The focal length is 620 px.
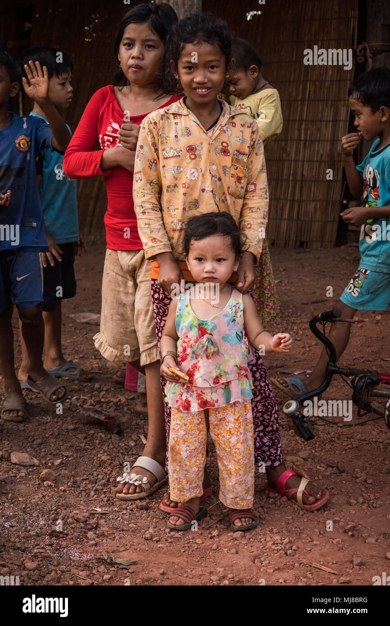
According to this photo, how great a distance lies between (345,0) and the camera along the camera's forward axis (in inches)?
245

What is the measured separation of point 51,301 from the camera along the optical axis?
3.78 metres

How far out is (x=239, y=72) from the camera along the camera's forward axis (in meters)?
3.55

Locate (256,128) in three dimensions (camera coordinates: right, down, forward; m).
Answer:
(0.24, -0.71, 2.37)

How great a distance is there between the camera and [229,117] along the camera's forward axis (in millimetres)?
2322

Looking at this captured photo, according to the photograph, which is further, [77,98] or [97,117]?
[77,98]

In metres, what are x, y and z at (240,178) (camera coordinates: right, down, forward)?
(0.17, -0.51, 2.35)

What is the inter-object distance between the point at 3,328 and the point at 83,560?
1.52 metres

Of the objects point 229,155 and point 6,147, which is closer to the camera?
point 229,155

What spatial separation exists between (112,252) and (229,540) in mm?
1293

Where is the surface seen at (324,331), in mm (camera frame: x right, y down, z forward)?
(602, 85, 2904)

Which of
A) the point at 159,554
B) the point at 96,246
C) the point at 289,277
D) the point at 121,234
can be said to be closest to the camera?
the point at 159,554

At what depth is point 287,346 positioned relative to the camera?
2.06 m

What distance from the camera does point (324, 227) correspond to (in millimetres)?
6660

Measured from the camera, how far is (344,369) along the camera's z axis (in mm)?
2746

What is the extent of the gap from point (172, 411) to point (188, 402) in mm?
93

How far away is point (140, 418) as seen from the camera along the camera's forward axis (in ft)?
11.2

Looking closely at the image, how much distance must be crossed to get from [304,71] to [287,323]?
10.2ft

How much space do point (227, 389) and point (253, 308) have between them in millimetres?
312

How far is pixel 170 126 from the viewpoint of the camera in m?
2.28

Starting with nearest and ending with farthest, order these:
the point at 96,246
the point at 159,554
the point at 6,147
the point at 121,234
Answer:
1. the point at 159,554
2. the point at 121,234
3. the point at 6,147
4. the point at 96,246

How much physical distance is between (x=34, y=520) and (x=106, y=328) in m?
0.87

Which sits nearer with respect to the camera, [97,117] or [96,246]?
[97,117]
